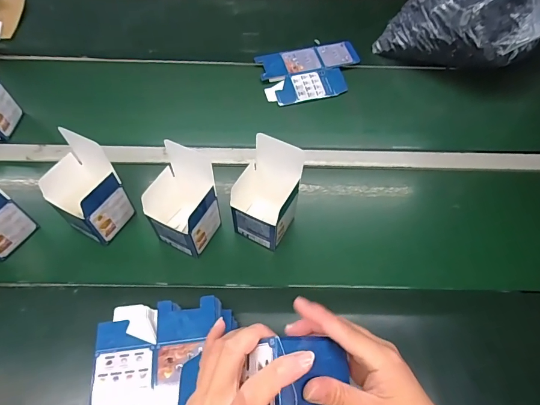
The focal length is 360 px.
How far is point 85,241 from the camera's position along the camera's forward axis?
0.621 m

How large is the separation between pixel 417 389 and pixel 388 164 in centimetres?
49.0

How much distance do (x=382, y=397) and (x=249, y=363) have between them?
101mm

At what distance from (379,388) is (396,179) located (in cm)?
48.5

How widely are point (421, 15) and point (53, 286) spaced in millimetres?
882

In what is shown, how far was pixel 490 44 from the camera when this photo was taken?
2.359ft

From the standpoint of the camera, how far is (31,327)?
0.543 m

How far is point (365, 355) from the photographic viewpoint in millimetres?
270

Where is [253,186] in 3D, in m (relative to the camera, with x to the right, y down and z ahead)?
(-0.028, -0.027, 0.603)

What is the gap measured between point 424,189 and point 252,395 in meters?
0.575

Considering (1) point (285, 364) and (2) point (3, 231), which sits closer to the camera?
(1) point (285, 364)

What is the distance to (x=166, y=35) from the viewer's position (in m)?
0.850

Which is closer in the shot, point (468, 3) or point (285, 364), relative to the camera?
point (285, 364)

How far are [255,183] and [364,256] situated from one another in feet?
0.763

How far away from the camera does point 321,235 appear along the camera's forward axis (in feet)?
2.105

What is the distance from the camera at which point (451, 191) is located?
661 mm

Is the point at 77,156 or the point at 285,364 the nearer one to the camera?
the point at 285,364

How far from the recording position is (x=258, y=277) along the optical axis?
60.9 cm

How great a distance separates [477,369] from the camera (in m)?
0.536

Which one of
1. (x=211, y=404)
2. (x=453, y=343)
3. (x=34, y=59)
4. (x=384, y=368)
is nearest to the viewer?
(x=211, y=404)

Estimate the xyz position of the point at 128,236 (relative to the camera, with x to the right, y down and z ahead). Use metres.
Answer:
(-0.244, 0.059, 0.619)

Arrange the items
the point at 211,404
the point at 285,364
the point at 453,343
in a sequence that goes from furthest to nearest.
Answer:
the point at 453,343
the point at 211,404
the point at 285,364

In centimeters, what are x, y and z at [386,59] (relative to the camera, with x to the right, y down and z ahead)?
(26.9, -33.0, 82.7)
